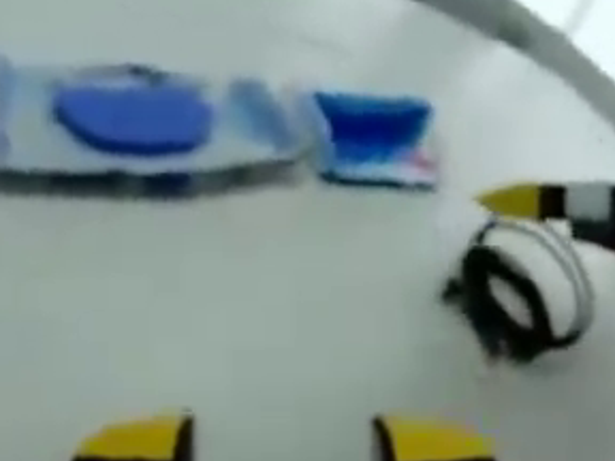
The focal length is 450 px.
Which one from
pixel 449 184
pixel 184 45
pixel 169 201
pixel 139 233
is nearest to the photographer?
pixel 139 233

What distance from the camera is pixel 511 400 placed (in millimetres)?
253

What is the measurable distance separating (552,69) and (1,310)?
9.237 feet

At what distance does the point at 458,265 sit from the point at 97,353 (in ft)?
0.841

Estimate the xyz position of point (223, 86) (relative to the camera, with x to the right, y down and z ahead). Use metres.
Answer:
(-0.065, -0.113, 0.339)

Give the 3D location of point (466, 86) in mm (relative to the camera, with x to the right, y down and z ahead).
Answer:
(281, -251, 736)

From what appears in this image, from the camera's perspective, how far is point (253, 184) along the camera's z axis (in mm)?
287

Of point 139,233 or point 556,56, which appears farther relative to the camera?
point 556,56

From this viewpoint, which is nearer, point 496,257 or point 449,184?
point 496,257

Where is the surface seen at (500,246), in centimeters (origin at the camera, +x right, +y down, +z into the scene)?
(17.4, 1.4, 38.3)

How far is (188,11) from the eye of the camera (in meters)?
0.448

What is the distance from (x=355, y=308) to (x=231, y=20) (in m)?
0.380

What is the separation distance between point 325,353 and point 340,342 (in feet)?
0.041

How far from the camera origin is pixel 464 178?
0.445 m

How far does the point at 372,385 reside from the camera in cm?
21.9

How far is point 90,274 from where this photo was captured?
0.624 feet

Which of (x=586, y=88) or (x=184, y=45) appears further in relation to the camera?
(x=586, y=88)

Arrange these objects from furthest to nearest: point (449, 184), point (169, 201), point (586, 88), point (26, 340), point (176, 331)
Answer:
point (586, 88) → point (449, 184) → point (169, 201) → point (176, 331) → point (26, 340)

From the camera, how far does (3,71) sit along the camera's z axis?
0.223 m

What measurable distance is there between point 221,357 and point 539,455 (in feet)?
0.666

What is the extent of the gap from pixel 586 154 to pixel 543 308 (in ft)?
2.453

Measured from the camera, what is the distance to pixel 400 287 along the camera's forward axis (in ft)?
0.922

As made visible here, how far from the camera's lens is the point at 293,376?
203 millimetres
